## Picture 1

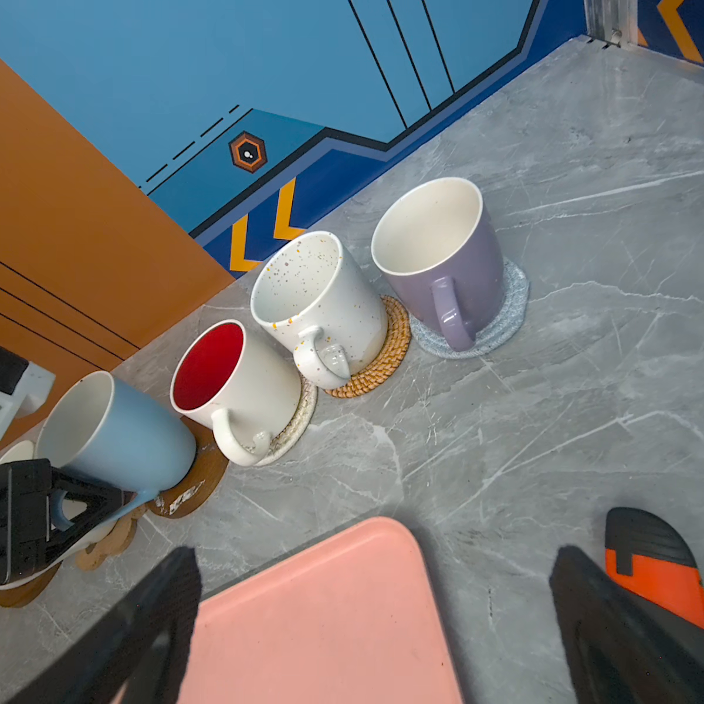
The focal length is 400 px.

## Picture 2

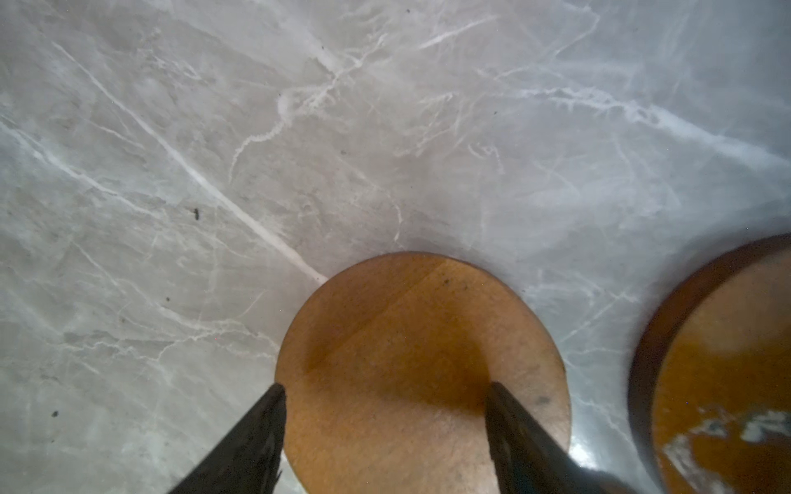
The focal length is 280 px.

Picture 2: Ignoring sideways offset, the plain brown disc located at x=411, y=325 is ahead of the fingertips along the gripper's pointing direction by 16 millimeters.
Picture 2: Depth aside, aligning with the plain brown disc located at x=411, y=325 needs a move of 10 millimeters to the right and 17 millimeters up.
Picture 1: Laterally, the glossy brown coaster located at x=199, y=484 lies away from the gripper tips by 170 millimeters to the left.
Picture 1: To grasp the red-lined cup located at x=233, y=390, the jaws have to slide left.
